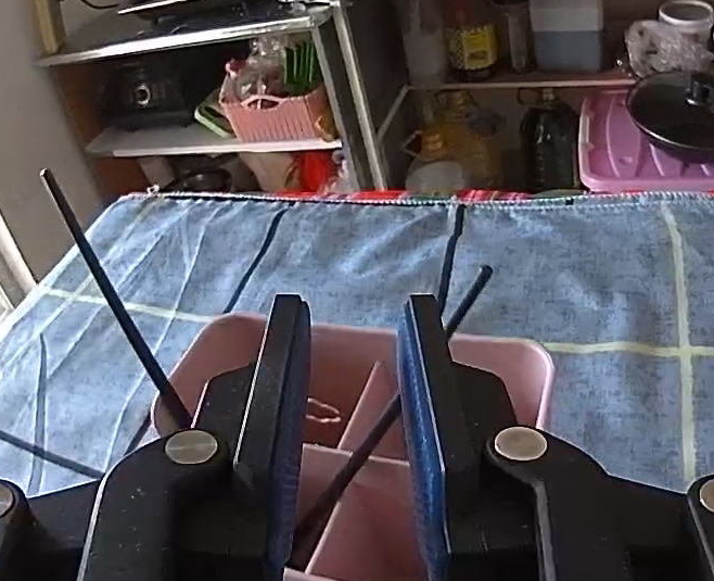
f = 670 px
[request] From where this photo was taken, how far away is the spot at pixel (259, 123)?
[reply] approximately 130.6 cm
[request] Does the spot at pixel (290, 262) fall at a range of less than 70 cm from the camera?
[reply] yes
[request] How far away from the viewer does the spot at pixel (125, 399) sit?
[reply] approximately 44.9 cm
